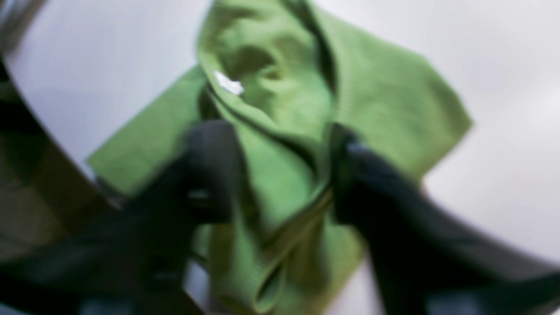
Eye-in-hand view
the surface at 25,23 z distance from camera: 0.18 metres
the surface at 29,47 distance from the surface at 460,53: 0.37 metres
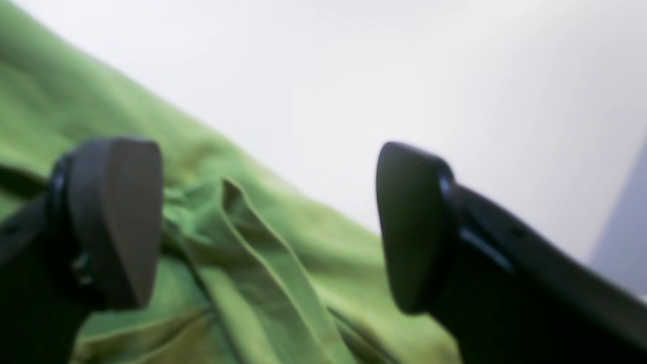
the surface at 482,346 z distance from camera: 0.07 metres
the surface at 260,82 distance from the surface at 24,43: 0.10 metres
